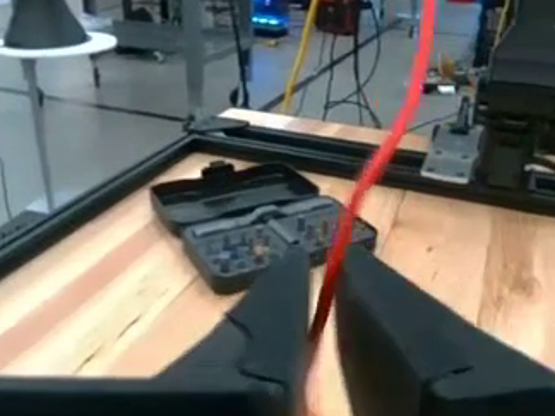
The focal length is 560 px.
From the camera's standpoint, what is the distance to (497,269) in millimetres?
482

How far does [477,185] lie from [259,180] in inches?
9.14

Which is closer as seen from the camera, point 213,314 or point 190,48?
point 213,314

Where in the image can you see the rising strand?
(381, 154)

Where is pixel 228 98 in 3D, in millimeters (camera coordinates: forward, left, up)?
(3172, 282, 634)

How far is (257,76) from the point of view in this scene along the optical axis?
348.5 centimetres

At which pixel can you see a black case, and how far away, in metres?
[261, 219], 0.506 metres

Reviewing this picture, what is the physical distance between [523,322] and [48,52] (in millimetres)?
1637

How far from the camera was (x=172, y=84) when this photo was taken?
364.6cm

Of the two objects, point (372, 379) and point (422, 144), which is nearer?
point (372, 379)

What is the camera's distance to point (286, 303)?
78 millimetres

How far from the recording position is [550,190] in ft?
1.90

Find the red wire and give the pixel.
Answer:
[324, 310]

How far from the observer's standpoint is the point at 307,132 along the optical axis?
75.8 cm

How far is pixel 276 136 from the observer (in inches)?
27.78

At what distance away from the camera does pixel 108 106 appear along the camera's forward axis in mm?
3178

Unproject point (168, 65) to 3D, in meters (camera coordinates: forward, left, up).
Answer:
(4.051, 0.806, 1.055)

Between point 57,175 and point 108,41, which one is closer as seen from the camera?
point 108,41

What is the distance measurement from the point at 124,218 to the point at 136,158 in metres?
2.06

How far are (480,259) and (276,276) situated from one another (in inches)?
17.59
